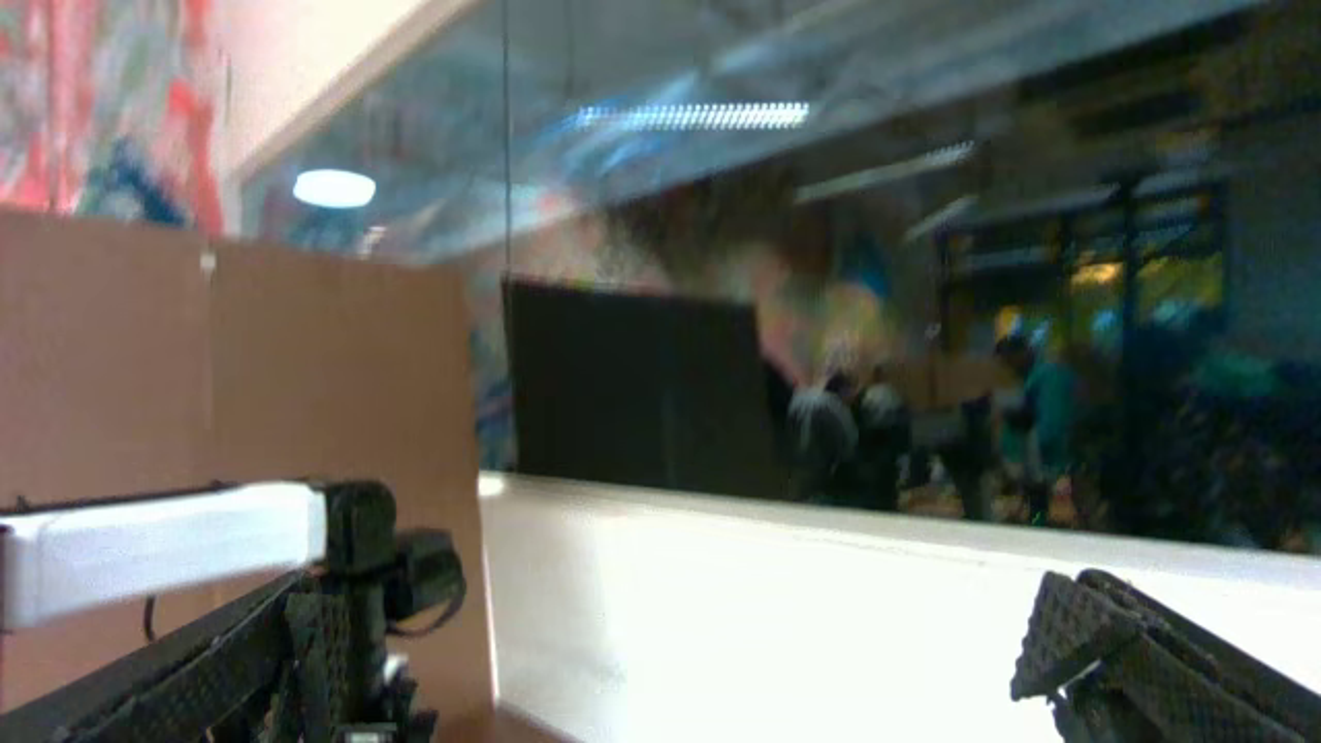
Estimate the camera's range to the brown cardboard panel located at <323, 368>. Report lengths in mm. Around 1062 mm.
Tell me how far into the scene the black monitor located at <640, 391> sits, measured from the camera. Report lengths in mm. It's 1353 mm away.
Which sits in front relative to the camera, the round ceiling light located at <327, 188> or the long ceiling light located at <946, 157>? Closer: the long ceiling light
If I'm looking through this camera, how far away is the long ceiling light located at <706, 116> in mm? The long ceiling light located at <706, 116> sits about 1816 mm away.
